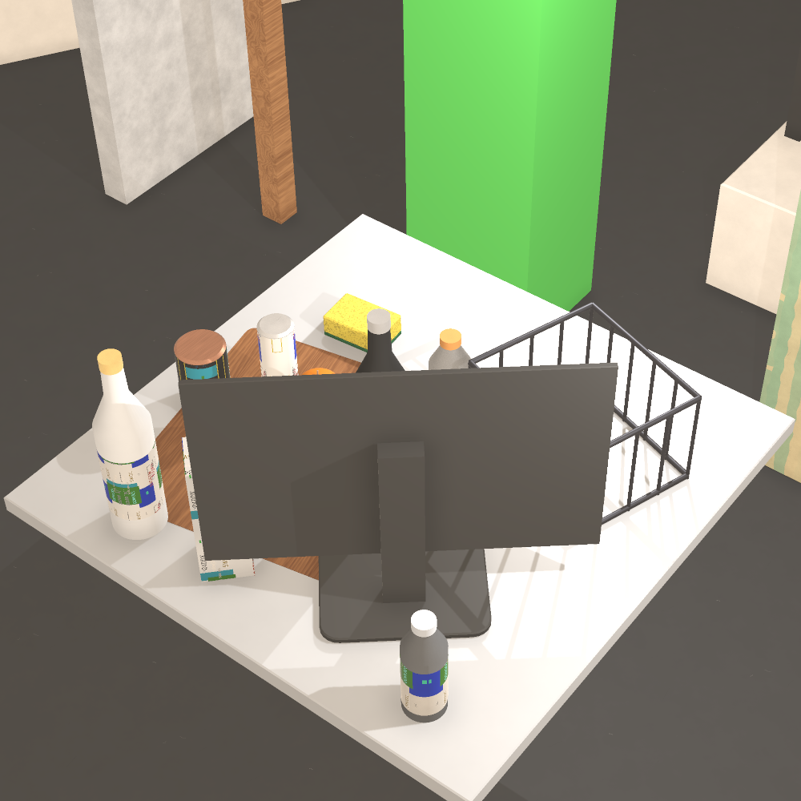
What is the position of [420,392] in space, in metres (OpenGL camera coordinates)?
(0.023, 0.010, -1.884)

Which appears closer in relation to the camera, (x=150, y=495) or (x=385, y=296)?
(x=150, y=495)

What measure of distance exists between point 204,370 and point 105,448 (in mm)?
259

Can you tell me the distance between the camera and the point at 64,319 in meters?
3.715

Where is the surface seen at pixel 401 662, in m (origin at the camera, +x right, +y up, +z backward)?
(0.001, -0.309, -1.934)

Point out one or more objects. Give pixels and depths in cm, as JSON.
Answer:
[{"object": "sponge", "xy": [353, 322], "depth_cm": 245.7}, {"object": "monitor", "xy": [400, 481], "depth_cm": 194.9}]

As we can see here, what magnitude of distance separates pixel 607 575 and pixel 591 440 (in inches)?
10.68

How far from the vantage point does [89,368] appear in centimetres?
359.6

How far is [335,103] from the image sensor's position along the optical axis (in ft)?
14.146

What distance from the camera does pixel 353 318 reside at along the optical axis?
2.464 meters

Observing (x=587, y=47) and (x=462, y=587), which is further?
(x=587, y=47)

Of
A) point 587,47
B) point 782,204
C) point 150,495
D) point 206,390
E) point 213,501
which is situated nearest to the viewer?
point 206,390

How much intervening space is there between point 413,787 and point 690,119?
211.0 cm

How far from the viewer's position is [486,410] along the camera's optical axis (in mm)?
1910

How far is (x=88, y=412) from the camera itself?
3.500 m

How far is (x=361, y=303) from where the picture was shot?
8.159 feet

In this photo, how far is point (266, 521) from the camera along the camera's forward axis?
79.86 inches

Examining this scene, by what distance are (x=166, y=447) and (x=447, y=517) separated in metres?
0.493
